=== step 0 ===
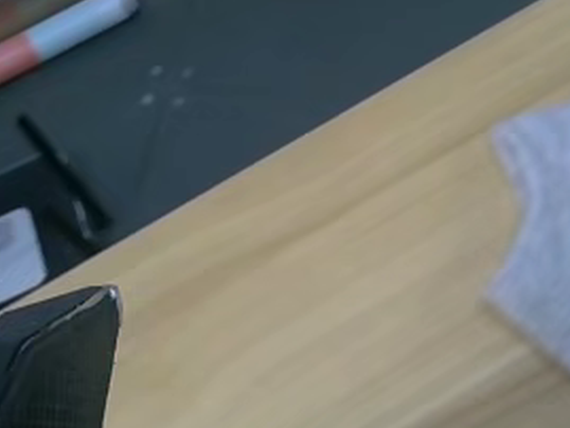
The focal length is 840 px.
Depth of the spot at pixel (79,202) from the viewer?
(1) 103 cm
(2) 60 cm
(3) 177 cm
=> 1
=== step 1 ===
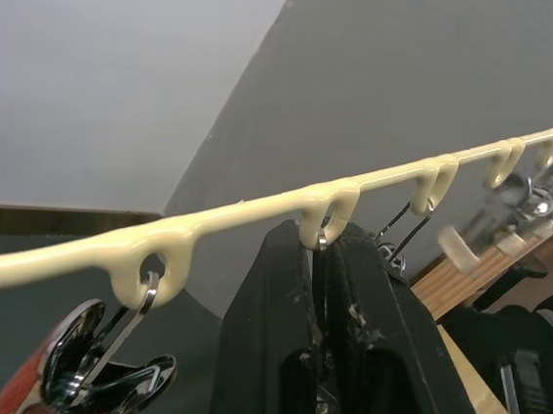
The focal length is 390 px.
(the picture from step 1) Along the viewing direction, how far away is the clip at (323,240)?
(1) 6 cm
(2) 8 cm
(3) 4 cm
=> 2
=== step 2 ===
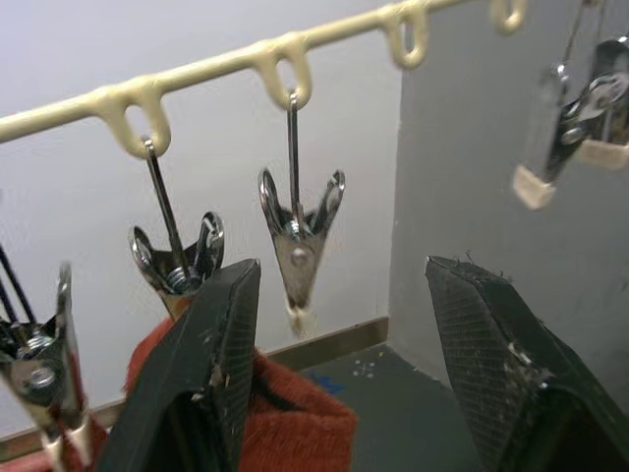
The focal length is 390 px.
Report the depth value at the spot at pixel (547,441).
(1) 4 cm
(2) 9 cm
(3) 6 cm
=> 3
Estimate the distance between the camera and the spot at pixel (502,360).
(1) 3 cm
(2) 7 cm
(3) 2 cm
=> 2
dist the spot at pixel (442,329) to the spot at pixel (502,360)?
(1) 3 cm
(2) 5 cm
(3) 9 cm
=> 1
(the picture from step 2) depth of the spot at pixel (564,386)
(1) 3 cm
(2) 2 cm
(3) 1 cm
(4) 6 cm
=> 4
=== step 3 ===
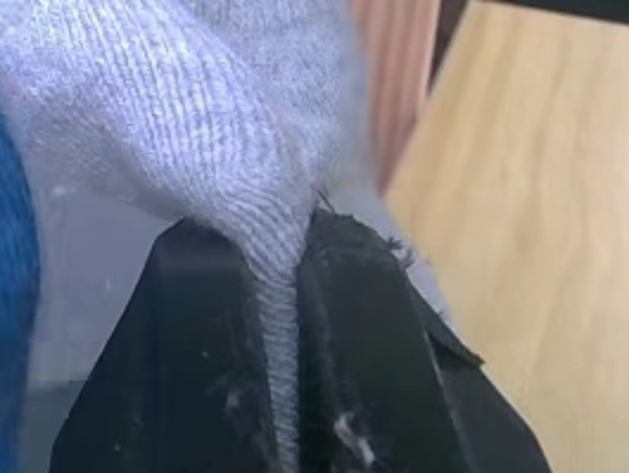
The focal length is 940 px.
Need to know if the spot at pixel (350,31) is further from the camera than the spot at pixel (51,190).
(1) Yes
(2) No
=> 1
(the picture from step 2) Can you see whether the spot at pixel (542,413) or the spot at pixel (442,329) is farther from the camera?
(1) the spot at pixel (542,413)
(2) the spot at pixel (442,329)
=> 2
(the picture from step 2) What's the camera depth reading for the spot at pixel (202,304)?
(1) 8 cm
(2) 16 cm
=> 1
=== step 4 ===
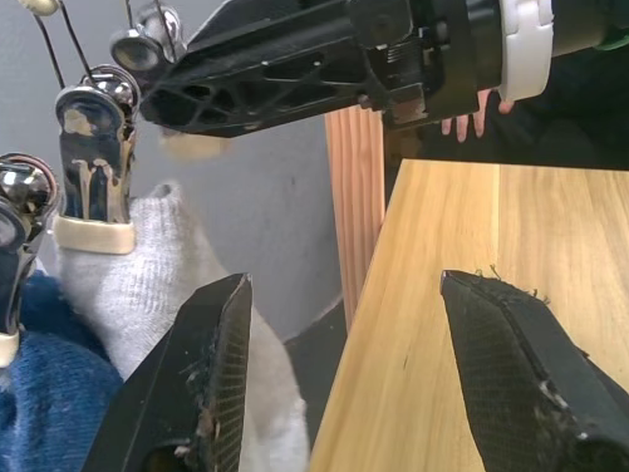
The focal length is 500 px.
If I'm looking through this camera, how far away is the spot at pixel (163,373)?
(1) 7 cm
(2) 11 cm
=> 1
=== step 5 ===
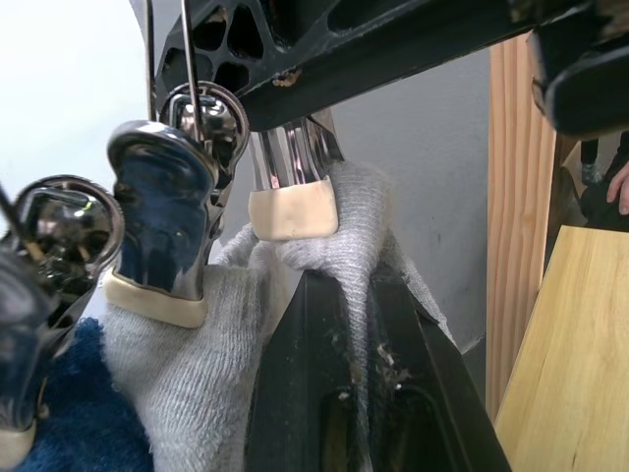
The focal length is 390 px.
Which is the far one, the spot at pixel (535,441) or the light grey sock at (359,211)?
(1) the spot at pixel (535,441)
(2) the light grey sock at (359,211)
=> 1
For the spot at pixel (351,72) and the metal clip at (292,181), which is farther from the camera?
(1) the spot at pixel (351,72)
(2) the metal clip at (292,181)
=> 2
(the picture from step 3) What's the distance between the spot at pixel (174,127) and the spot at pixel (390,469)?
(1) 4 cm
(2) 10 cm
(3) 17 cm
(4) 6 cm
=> 1
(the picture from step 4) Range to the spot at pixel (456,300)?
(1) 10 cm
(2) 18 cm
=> 1
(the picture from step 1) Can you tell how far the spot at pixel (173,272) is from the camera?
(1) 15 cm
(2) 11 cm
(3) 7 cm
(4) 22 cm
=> 3
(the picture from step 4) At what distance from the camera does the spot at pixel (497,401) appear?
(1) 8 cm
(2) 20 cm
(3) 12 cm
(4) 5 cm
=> 1
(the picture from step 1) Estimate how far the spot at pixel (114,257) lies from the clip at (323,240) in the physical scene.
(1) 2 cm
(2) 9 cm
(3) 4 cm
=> 3
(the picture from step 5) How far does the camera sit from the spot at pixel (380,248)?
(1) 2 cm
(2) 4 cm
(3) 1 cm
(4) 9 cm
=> 4
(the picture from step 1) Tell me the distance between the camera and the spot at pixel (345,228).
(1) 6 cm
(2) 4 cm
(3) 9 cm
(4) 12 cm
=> 3
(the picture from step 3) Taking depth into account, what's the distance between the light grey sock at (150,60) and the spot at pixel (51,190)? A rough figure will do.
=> 2 cm.
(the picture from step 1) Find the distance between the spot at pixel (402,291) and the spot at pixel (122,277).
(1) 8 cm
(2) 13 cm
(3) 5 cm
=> 3
